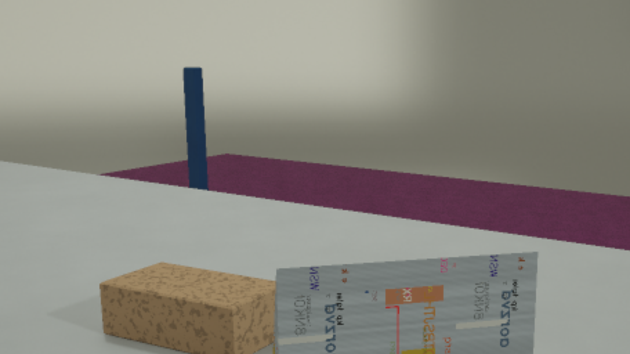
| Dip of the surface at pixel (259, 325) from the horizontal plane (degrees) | 90 deg |
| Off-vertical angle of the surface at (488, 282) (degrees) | 0 deg |
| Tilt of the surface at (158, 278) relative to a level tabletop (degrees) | 0 deg |
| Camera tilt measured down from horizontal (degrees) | 10 deg |
